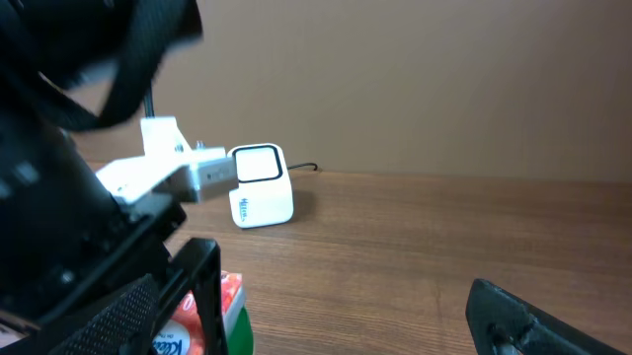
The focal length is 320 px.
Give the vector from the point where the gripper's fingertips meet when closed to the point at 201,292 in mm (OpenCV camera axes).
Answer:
(-54, 22, 61)

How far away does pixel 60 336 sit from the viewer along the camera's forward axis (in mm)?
61

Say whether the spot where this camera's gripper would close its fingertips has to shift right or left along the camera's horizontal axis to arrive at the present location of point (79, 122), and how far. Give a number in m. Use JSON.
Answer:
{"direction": "left", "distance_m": 0.083}

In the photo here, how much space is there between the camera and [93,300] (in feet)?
0.368

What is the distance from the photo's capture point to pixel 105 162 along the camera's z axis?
74.7 cm

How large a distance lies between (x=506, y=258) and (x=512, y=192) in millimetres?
198

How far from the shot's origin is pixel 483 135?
1.881ft

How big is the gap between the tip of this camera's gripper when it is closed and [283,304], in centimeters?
27.1

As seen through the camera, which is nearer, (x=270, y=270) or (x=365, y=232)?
(x=270, y=270)

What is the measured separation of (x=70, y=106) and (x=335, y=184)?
19.74 inches

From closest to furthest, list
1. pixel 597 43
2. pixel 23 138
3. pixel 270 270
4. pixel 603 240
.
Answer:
pixel 23 138, pixel 270 270, pixel 603 240, pixel 597 43

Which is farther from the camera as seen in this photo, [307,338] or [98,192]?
[307,338]

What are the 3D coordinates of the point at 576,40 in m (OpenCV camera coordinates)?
(0.404, -0.209, 0.487)

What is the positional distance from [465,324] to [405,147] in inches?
14.13

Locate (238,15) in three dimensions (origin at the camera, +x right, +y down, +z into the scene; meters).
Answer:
(-0.129, -0.281, 0.555)

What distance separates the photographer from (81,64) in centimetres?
10.8

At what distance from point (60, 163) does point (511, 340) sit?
0.161m

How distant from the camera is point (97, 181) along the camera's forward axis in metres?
0.144

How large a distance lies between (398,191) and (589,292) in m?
0.285

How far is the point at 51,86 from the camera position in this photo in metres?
0.110

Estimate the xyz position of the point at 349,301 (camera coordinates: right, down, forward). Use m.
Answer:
(0.039, 0.134, 0.344)

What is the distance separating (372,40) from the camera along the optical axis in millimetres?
536

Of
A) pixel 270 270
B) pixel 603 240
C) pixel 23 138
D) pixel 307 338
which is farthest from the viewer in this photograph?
pixel 603 240

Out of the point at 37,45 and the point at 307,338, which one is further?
the point at 307,338

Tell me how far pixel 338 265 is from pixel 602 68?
516mm

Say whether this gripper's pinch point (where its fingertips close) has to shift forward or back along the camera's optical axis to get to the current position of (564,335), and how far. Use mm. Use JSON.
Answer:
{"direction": "back", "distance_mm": 33}

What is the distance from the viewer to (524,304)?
0.245ft
